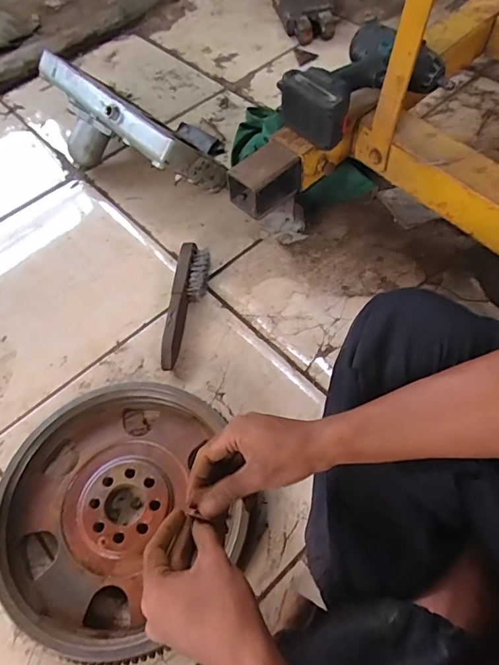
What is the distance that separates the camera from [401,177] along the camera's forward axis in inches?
28.34

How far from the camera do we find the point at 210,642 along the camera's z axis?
33.7 centimetres

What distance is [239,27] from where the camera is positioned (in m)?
1.174

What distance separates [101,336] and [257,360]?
0.257 metres

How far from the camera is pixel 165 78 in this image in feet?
3.605

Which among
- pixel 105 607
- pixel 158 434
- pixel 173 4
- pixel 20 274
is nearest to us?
pixel 105 607

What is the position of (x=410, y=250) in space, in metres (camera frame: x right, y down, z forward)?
(0.282, -0.144, 0.805)

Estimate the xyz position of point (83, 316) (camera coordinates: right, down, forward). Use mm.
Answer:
(-276, -26, 764)

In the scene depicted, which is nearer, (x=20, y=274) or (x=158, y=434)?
(x=158, y=434)

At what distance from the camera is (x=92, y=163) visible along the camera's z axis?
918 mm

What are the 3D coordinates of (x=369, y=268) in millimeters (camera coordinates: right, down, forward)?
(204, -109, 786)

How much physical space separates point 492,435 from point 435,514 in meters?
0.098

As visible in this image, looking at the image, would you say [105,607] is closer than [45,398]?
Yes

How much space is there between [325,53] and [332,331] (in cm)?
78.4

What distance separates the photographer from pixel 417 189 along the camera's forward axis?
2.334ft

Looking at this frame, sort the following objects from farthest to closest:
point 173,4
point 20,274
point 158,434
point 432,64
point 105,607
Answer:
point 173,4 > point 20,274 > point 432,64 > point 158,434 > point 105,607

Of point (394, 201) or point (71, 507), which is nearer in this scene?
point (71, 507)

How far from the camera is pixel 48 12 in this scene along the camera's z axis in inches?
48.25

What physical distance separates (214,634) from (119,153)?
2.879 ft

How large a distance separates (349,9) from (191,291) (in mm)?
938

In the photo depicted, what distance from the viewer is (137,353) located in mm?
721

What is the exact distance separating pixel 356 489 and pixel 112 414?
36.0cm

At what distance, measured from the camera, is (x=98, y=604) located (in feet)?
1.776
